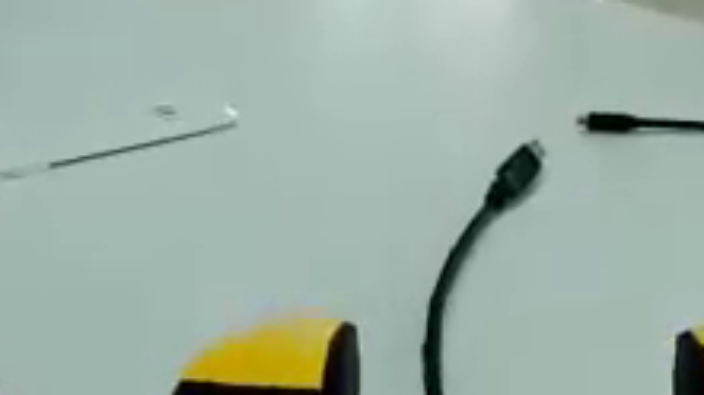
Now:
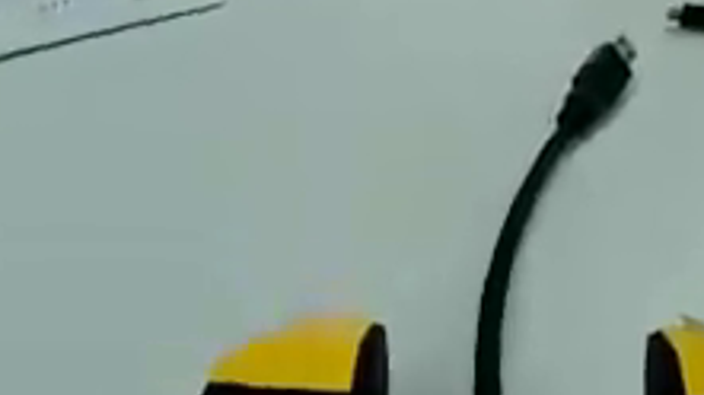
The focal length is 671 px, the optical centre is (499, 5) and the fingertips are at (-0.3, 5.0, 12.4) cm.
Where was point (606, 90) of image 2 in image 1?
[522, 180]
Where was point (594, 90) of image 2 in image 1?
[514, 179]
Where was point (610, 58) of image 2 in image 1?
[526, 156]
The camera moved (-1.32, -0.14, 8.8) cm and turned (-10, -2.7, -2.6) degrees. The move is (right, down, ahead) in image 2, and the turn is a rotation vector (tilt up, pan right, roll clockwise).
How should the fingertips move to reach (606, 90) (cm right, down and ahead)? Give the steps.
In image 1: (522, 180)
Lens distortion: small
With the camera's turn undone = (522, 180) rotated by (10, 2.7, 2.6) degrees = (548, 61)
Parallax in x = 548 - 606 = -58 px
Pixels from centre = 548 - 499 = 49 px
Depth = (focal length * move right - pixels from centre * move ahead) / parallax = (671 * (-1.32) - 49 * 8.8) / (-58) = (-885.72 - 431.2) / (-58) = -1316.92 / (-58) = 22.7 cm
Right of the camera = (x - centre x) * depth / focal length = (606 - 499) * 22.7 / 671 = 3.6 cm
Down from the camera = (y - centre y) * depth / focal length = (90 - 5) * 22.7 / 671 = 2.9 cm
Offset = (right, down, depth) - fingertips = (3.6, 2.9, 22.7) - (-0.3, 5.0, 12.4) = (3.9, -2.1, 10.3) cm
Is that point where the fingertips would close? no
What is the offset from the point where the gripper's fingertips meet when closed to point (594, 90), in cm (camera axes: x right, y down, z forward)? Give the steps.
In image 1: (514, 179)
Lens distortion: small
With the camera's turn undone = (514, 179) rotated by (10, 2.7, 2.6) degrees = (540, 60)
Parallax in x = 540 - 594 = -54 px
Pixels from centre = 540 - 499 = 41 px
Depth = (focal length * move right - pixels from centre * move ahead) / parallax = (671 * (-1.32) - 41 * 8.8) / (-54) = (-885.72 - 360.8) / (-54) = -1246.52 / (-54) = 23.1 cm
Right of the camera = (x - centre x) * depth / focal length = (594 - 499) * 23.1 / 671 = 3.3 cm
Down from the camera = (y - centre y) * depth / focal length = (90 - 5) * 23.1 / 671 = 2.9 cm
Offset = (right, down, depth) - fingertips = (3.3, 2.9, 23.1) - (-0.3, 5.0, 12.4) = (3.6, -2.1, 10.7) cm
Is that point where the fingertips would close? no
